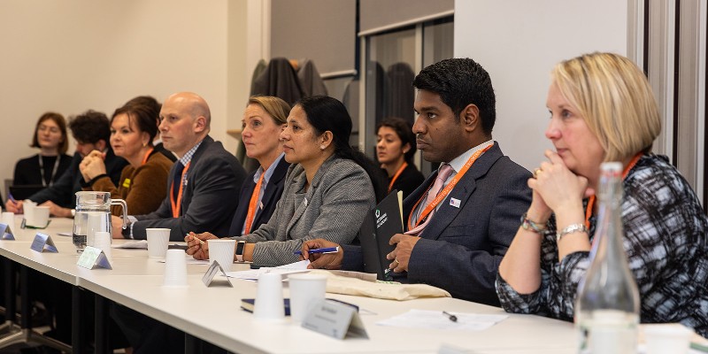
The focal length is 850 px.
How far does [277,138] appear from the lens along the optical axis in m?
4.07

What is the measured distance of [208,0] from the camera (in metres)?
8.42

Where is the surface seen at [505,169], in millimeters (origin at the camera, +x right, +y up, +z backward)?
(481, 24, -2697)

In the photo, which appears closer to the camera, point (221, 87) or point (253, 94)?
point (253, 94)

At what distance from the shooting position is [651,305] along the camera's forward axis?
6.10 feet

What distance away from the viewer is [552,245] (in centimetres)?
207

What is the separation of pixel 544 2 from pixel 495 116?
46cm

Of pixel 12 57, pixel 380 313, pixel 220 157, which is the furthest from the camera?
pixel 12 57

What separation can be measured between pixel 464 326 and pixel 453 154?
1.22 metres

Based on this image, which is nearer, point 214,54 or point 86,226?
point 86,226

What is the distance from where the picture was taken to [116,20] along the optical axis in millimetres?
8211

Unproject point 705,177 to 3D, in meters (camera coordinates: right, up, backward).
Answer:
(1.06, 0.00, -2.56)

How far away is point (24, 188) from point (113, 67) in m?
1.88

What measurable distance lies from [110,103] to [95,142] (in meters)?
1.56

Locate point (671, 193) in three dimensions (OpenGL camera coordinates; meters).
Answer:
(0.68, -0.04, -1.84)

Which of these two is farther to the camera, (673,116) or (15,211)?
(15,211)

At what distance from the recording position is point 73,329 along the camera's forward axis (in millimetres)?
3113

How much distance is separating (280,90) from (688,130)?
149 inches

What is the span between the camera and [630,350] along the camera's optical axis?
1.23 m

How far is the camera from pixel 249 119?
13.6 feet

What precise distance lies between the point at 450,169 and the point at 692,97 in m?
0.80

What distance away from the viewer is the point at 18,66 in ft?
25.7

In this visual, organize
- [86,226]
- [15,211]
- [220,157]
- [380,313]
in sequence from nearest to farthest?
1. [380,313]
2. [86,226]
3. [220,157]
4. [15,211]
